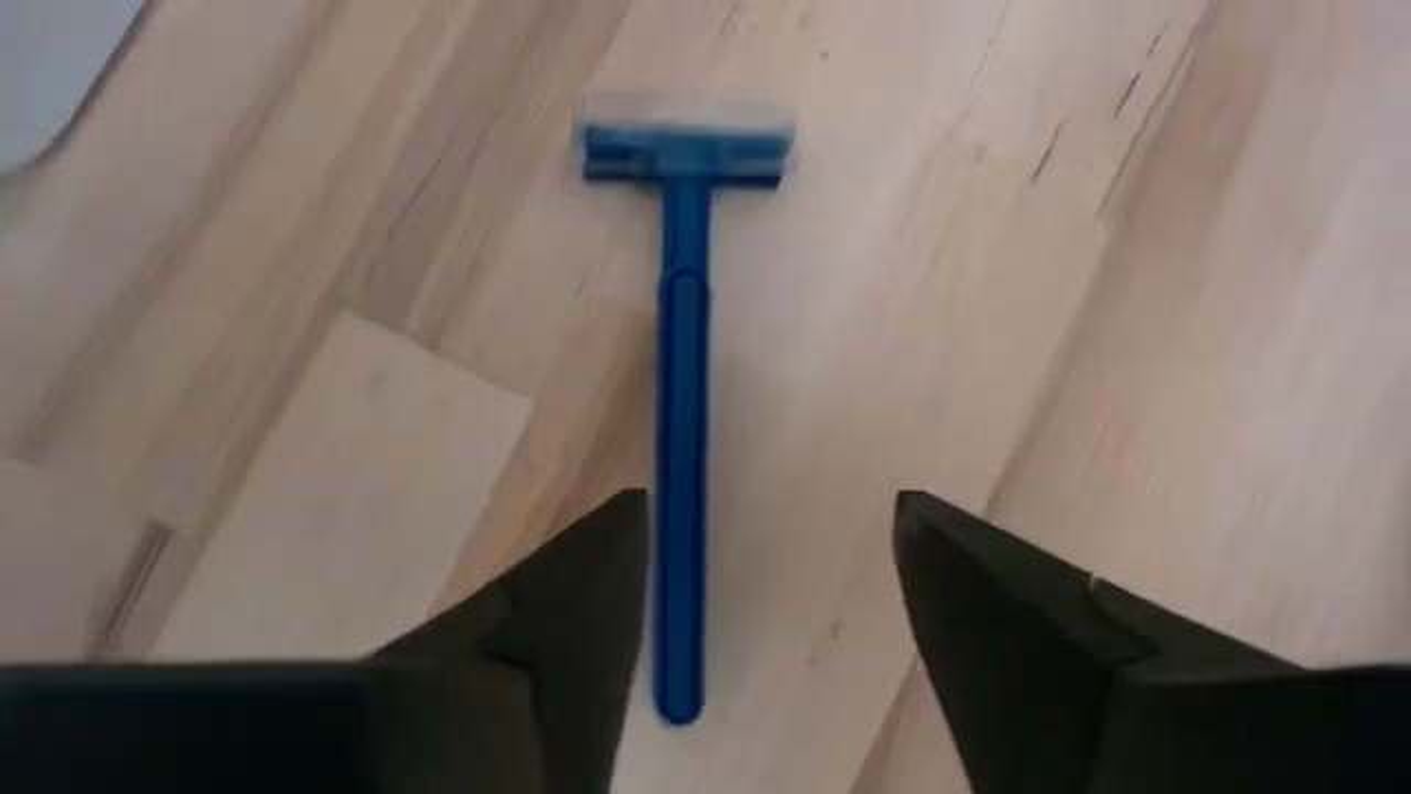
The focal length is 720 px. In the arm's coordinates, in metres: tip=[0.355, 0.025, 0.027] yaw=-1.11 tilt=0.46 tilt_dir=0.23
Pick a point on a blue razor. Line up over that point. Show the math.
Blue razor: at (677, 378)
Where the gripper would land: (743, 514)
Offset right in the image ≈ -0.014 m
Offset up in the image ≈ 0.026 m
Image right, in the arm's axes = (cos(yaw), sin(yaw)) = (cos(-1.11), sin(-1.11)) = (0.445, -0.896)
Image up, in the arm's axes = (-sin(yaw), cos(yaw)) = (0.896, 0.445)
Move = offset right × image right + offset up × image up = -0.014 × (0.445, -0.896) + 0.026 × (0.896, 0.445) = (0.017, 0.024) m
Goal = tip + move = (0.355, 0.025) + (0.017, 0.024) = (0.372, 0.049) m
Length of the move = √(0.017² + 0.024²) = 0.029 m
Lined up before moving (within 0.02 m)? 0.029 ≥ 0.02, so no
